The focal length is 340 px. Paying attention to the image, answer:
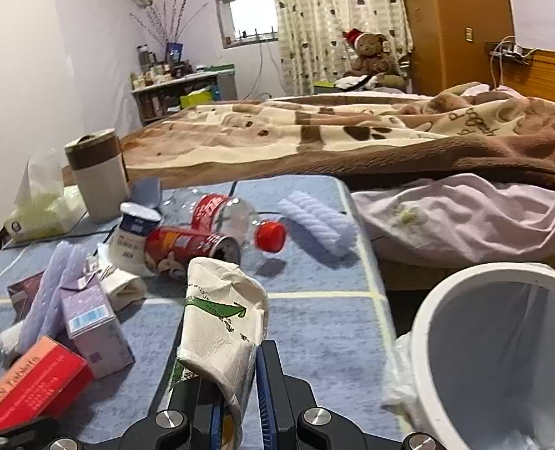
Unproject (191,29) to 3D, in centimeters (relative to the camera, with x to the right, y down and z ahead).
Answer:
(-65.4, -167.3, 248.4)

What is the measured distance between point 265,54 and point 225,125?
5.437ft

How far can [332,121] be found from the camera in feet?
3.465

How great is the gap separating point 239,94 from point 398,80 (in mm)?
1280

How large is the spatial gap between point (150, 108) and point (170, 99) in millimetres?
175

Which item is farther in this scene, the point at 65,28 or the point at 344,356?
the point at 65,28

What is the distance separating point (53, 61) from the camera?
151.3 cm

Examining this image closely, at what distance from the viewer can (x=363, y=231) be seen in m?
0.385

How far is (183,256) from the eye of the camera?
0.949 ft

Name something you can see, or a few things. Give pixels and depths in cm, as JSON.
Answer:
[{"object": "red snack can", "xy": [182, 244], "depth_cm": 29.3}, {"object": "red cap", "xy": [271, 238], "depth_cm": 31.5}, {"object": "tall tumbler", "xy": [99, 172], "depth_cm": 45.8}, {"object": "purple box", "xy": [96, 333], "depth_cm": 20.1}, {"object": "white bin", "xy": [521, 270], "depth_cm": 26.7}, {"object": "crumpled white paper cup", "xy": [224, 322], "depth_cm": 11.1}]

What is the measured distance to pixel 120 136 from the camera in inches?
87.70

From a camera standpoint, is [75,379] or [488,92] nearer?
[75,379]

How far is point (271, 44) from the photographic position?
2.513 m

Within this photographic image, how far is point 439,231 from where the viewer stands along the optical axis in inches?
22.36

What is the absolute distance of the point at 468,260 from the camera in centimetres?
55.4

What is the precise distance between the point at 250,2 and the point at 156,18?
0.792 m

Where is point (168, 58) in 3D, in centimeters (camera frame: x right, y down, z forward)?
(-85.7, -142.8, 253.1)

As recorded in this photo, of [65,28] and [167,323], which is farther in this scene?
[65,28]
